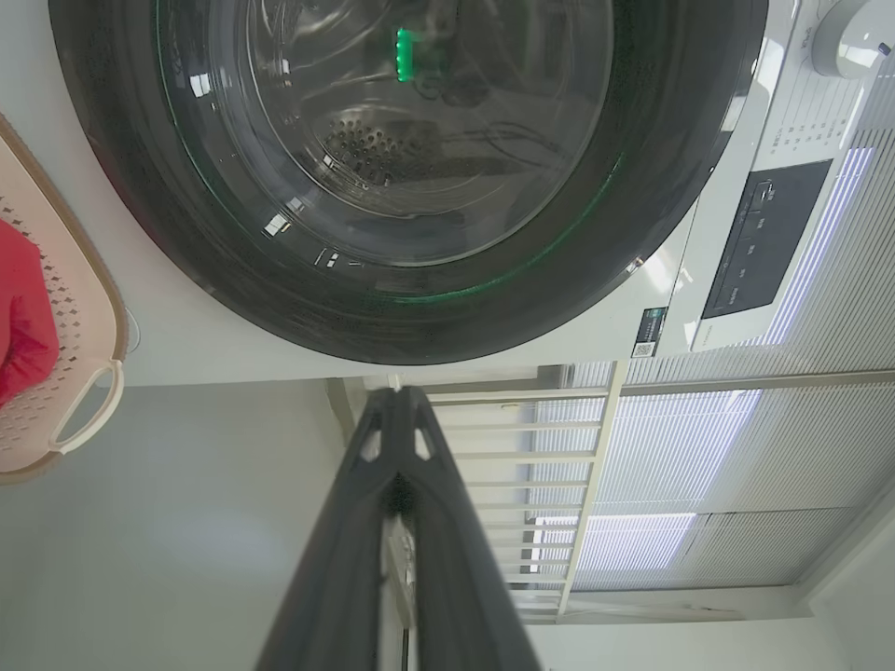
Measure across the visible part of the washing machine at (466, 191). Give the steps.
Real span ~ 61.3 cm
Edges: (117, 191), (830, 191)
Span in pixels = 830 - 117 = 713 px
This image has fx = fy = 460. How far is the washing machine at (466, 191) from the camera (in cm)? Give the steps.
Depth = focal length * real span / span in pixels = 460 * 61.3 / 713 = 39.5 cm
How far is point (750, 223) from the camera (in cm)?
40.9
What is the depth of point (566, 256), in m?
0.380
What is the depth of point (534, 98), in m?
0.347
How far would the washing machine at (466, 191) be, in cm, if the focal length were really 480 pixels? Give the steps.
Depth = focal length * real span / span in pixels = 480 * 61.3 / 713 = 41.3 cm
